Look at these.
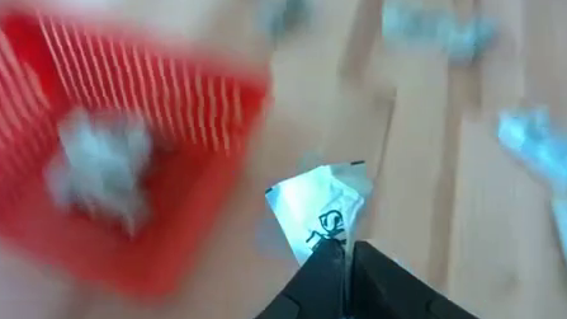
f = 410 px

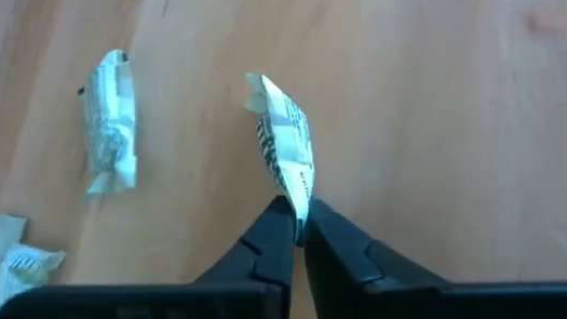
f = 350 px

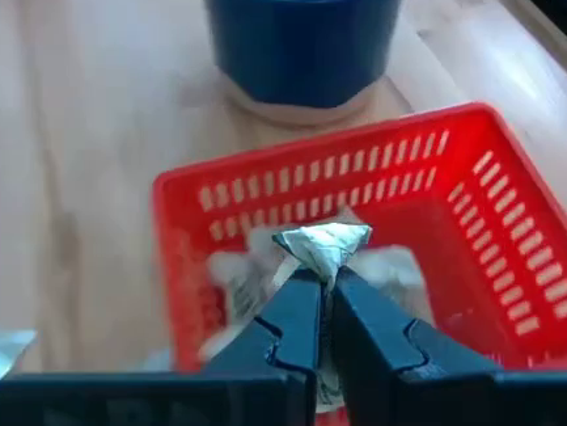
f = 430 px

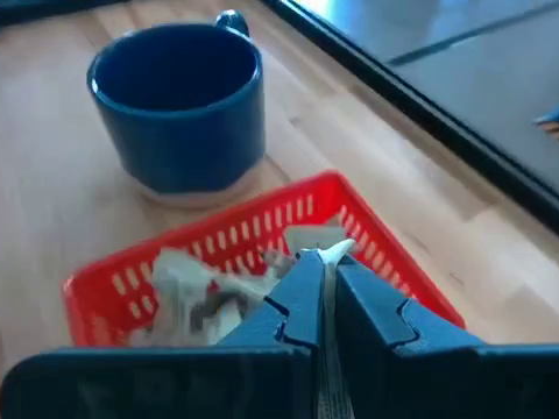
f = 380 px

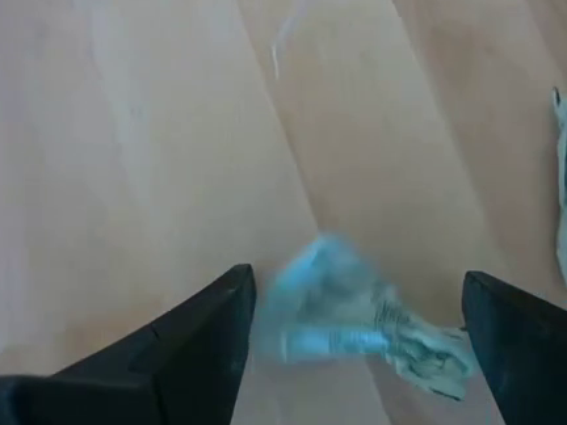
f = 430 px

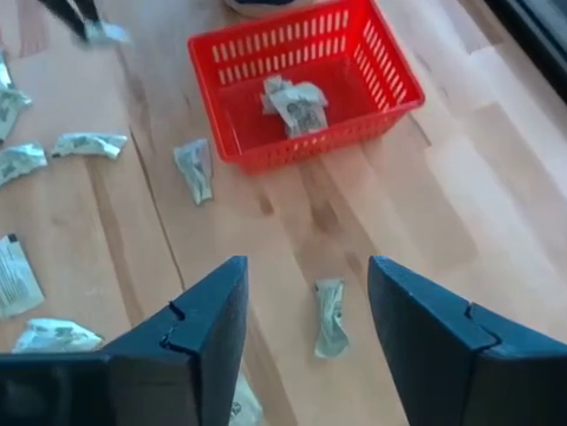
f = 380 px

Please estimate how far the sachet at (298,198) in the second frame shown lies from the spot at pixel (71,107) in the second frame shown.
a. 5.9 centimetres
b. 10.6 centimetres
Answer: b
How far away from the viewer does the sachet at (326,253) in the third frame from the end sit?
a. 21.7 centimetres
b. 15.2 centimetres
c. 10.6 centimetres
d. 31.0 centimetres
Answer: c
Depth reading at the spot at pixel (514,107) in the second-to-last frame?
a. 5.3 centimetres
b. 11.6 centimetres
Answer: b
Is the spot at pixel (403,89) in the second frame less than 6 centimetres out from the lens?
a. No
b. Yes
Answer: a
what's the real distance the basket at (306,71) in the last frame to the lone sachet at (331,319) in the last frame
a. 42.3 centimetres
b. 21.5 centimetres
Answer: b
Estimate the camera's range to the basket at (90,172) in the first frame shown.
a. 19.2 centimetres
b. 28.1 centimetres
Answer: a
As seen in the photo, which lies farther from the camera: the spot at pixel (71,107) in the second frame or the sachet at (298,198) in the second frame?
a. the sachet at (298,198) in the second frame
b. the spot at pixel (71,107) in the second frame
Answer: b
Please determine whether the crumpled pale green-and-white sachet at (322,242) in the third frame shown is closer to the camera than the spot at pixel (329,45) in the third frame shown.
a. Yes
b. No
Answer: a
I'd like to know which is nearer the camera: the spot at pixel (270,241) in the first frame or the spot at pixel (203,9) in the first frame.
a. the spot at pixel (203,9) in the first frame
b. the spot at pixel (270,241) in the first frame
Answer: b
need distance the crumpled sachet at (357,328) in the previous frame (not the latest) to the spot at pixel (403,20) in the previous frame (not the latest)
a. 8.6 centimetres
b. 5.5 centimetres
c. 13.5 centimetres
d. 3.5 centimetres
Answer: a
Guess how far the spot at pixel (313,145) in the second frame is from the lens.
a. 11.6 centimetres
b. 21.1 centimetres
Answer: a
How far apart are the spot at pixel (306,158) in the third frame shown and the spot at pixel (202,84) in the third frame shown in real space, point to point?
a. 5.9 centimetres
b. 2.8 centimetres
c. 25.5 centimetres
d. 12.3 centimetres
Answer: d
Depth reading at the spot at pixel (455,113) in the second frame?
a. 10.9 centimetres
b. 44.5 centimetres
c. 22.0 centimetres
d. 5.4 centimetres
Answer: a
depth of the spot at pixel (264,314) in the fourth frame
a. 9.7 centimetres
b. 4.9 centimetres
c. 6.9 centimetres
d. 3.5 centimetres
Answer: c
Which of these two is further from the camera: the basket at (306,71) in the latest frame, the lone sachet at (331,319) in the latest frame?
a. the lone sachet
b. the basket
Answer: b
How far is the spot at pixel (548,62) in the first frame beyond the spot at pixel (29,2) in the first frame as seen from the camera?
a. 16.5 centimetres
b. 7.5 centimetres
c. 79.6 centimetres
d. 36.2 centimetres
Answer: b
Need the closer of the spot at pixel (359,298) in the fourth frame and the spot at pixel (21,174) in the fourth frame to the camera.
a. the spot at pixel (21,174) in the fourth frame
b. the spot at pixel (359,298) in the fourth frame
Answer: b
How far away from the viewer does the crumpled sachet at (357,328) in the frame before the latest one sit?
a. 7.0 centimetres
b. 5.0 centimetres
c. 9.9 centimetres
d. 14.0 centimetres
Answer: c
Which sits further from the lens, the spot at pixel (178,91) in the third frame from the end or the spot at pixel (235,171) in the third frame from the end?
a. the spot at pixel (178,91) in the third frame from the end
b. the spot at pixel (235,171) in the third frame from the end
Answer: a
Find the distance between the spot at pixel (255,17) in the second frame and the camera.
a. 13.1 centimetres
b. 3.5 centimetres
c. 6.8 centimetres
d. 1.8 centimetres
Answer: a
